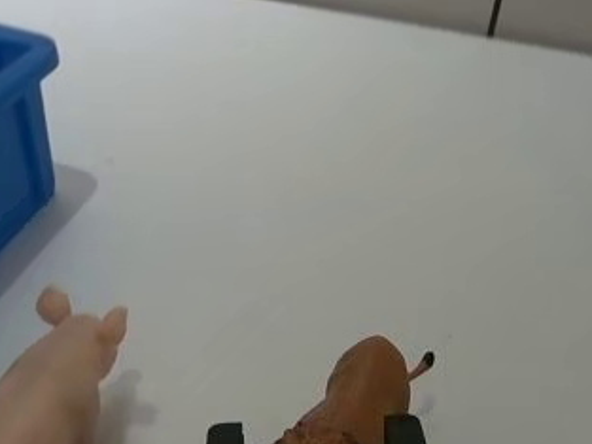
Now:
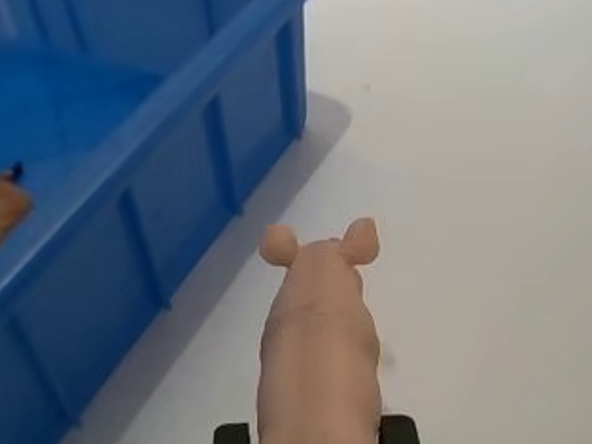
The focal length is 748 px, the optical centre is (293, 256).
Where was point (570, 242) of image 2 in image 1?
[273, 279]
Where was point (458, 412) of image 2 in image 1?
[167, 418]
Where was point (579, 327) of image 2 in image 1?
[274, 344]
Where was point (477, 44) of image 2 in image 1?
[212, 123]
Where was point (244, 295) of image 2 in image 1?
out of view
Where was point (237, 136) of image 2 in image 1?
out of view
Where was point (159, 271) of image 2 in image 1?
out of view
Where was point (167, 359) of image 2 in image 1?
out of view
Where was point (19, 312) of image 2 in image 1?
out of view
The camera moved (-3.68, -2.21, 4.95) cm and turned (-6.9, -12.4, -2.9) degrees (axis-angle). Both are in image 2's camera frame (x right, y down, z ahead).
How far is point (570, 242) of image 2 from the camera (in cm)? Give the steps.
Same point in image 1: (273, 279)
Lens distortion: small
Without the rotation = (273, 279) rotated by (6.9, 12.4, 2.9) degrees = (438, 191)
Parallax in x = 438 - 570 = -132 px
Pixels from centre = 438 - 293 = 145 px
Depth = (focal length * move right - pixels from centre * move ahead) / parallax = (748 * (-3.68) - 145 * 4.95) / (-132) = (-2752.64 - 717.75) / (-132) = -3470.39 / (-132) = 26.3 cm
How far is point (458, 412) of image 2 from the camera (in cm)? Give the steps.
Same point in image 1: (167, 418)
Lens distortion: small
Without the rotation = (167, 418) rotated by (6.9, 12.4, 2.9) degrees = (325, 322)
Parallax in x = 325 - 458 = -133 px
Pixels from centre = 325 - 293 = 32 px
Depth = (focal length * move right - pixels from centre * move ahead) / parallax = (748 * (-3.68) - 32 * 4.95) / (-133) = (-2752.64 - 158.4) / (-133) = -2911.04 / (-133) = 21.9 cm
